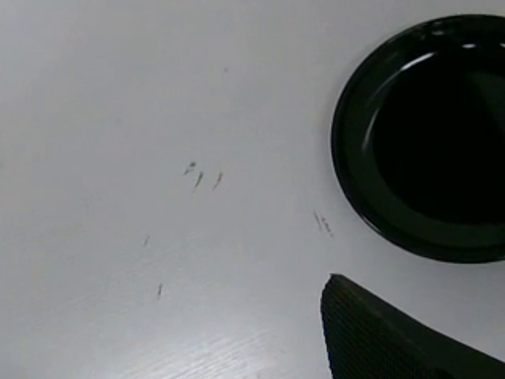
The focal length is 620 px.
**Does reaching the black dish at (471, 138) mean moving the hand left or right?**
right

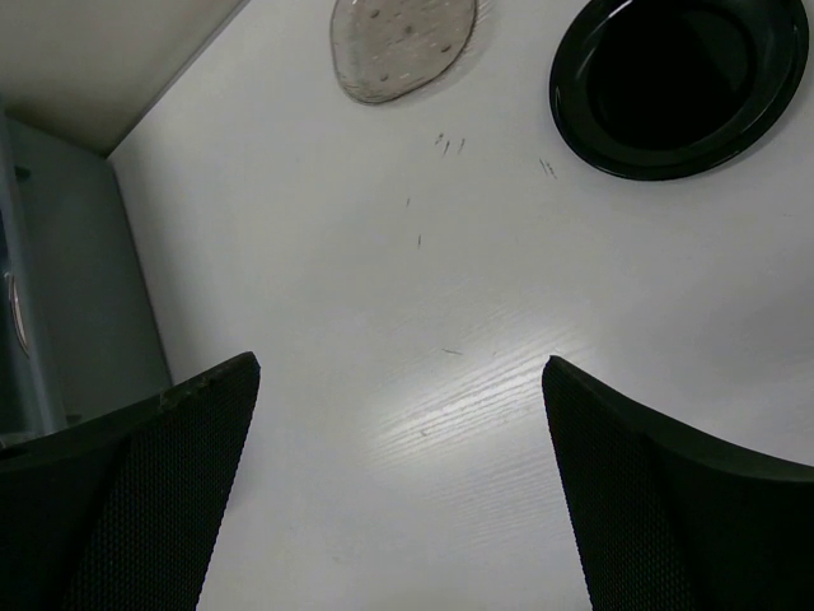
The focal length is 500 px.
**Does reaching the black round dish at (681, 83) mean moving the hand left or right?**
right

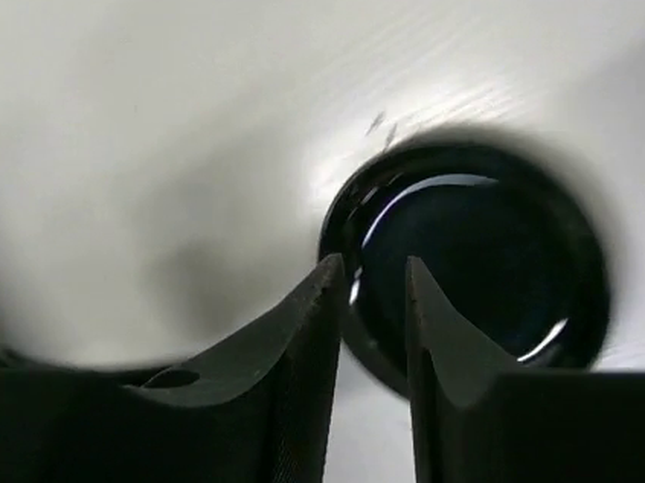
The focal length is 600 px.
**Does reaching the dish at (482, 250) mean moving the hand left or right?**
right

